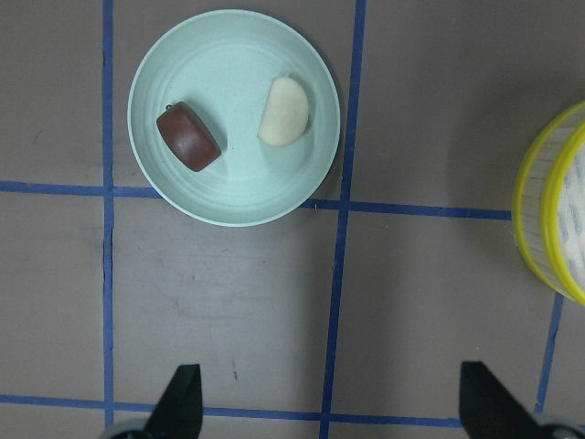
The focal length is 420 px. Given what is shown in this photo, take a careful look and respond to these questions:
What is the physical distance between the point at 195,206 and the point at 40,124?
0.577 ft

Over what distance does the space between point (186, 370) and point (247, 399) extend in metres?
0.366

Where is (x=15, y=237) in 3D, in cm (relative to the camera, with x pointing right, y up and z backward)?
(-29.4, -1.9, -44.1)

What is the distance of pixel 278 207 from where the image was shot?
422 mm

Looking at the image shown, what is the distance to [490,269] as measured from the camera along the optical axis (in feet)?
1.482

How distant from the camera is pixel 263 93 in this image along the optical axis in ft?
1.374

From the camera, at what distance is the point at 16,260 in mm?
445

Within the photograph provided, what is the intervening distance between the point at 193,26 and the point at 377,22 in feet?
0.579

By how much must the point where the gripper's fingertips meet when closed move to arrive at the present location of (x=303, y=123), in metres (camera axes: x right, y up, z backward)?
(-0.006, 0.146, -0.232)

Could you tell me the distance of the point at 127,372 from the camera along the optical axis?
1.531 feet

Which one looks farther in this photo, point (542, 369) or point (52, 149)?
point (542, 369)

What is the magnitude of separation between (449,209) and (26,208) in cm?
43.9

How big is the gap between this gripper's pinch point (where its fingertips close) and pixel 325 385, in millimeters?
337

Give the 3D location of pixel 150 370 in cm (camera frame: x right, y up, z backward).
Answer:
(-16.1, -16.8, -46.6)

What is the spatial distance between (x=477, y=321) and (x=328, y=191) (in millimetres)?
217

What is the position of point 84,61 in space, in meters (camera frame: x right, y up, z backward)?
(-0.208, 0.154, -0.414)

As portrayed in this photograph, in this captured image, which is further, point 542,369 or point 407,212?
point 542,369

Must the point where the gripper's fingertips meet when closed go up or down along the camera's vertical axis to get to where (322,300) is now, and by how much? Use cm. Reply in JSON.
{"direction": "down", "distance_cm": 3.0}

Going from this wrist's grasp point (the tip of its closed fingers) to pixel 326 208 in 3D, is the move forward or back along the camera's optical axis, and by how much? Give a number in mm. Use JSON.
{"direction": "forward", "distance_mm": 280}

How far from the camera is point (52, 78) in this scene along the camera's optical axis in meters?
0.416

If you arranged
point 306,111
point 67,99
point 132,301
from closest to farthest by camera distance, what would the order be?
point 306,111
point 67,99
point 132,301

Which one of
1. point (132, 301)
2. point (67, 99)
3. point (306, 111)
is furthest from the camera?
point (132, 301)

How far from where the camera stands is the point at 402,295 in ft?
1.495

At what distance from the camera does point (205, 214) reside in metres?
0.419

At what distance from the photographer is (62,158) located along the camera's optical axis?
429 millimetres

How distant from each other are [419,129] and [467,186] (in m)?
0.078

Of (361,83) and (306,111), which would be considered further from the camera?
(361,83)
